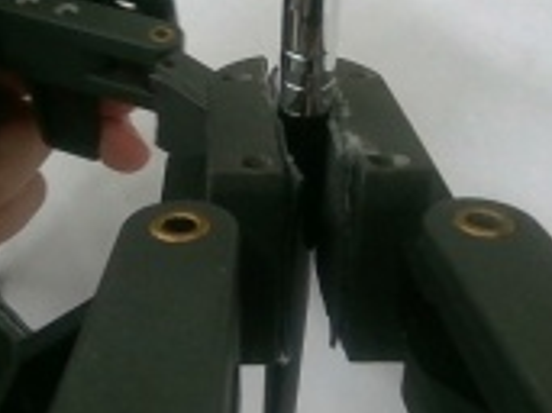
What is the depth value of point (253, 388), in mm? roughly 217 millimetres
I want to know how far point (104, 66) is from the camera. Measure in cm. roughly 15.7 centimetres
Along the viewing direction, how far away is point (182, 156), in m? roughly 0.149 metres
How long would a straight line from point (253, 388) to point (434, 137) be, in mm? roughly 92 millimetres
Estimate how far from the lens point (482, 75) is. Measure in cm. roughly 20.3 centimetres
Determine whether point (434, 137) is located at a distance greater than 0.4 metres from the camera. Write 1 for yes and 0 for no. 0
